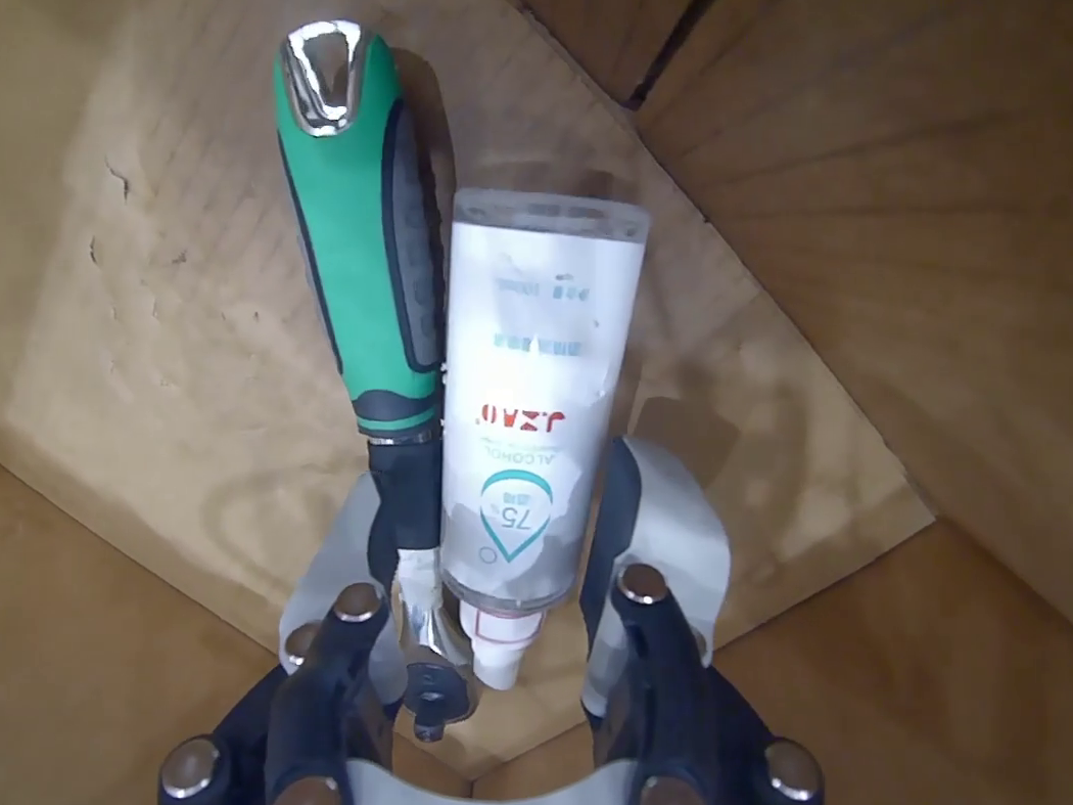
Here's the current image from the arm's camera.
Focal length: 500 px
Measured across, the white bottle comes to 1.5 inches.
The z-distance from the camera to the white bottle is 3.8 inches.
